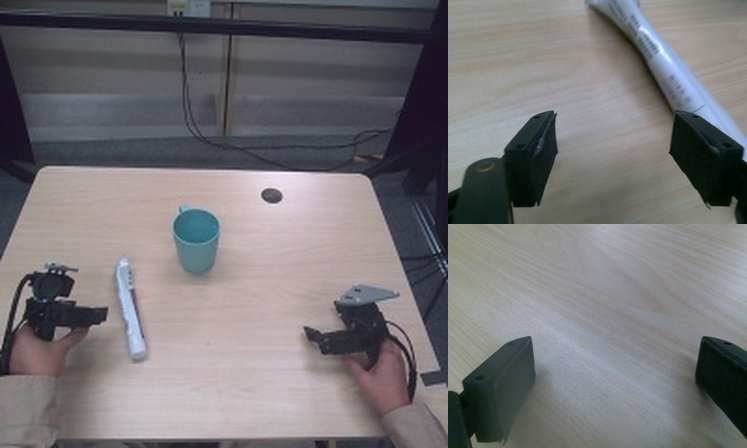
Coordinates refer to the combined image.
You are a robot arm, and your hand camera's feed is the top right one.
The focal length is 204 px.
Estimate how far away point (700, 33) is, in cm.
18.0
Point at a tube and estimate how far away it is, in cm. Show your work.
Position in the image: (662, 65)
Edges: (660, 87), (686, 66)
Size in the image = sqrt((686 - 660)**2 + (87 - 66)**2) = 33 px
Real size ~ 2.1 cm
Distance from the camera = focal length * real size / size in the image = 204 * 2.1 / 33 = 13.0 cm
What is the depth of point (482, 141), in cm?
12.9
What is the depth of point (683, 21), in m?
0.18
